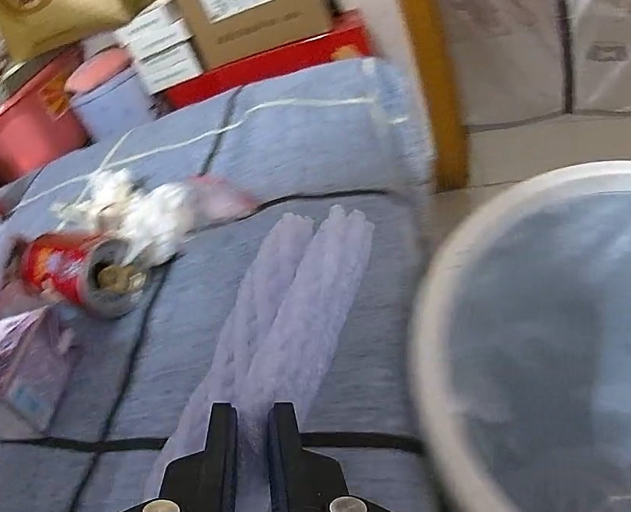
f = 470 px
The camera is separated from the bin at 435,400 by 169mm.
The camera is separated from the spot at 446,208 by 1097mm.
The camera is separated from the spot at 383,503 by 146mm.
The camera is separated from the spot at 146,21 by 749mm.
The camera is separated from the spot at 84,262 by 245mm.
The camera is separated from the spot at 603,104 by 1186mm.
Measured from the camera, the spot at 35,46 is 763mm away.
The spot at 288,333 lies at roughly 128mm from the camera.
